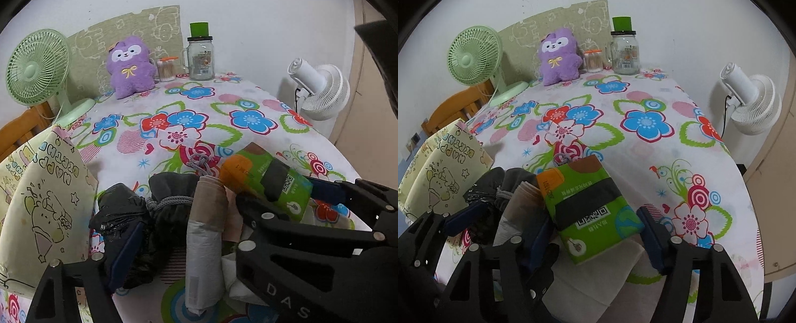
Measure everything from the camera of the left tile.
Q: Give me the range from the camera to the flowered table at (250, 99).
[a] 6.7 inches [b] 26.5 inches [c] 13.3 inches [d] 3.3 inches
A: c
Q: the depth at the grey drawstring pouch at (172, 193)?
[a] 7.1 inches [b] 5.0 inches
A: b
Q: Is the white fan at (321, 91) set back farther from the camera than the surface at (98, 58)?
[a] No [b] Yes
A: b
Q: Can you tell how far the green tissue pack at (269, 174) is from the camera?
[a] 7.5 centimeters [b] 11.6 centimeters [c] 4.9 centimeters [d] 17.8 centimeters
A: b
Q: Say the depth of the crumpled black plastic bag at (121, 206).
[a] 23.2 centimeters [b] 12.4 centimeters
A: b
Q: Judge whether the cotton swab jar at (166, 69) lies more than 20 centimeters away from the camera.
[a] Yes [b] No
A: a
